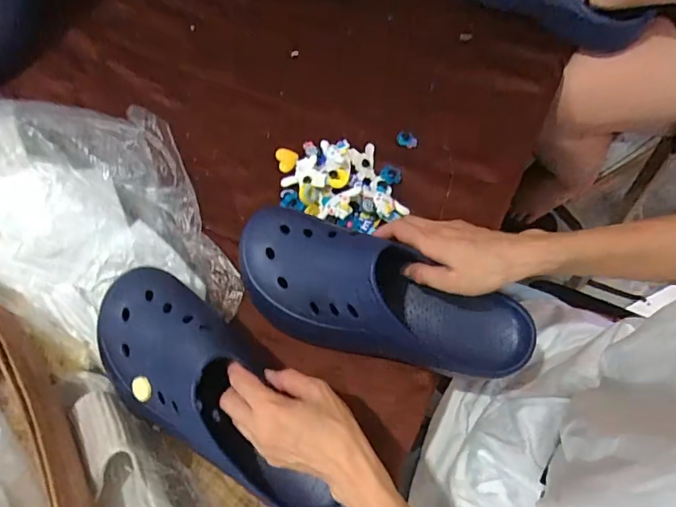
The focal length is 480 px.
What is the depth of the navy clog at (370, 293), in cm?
47.5
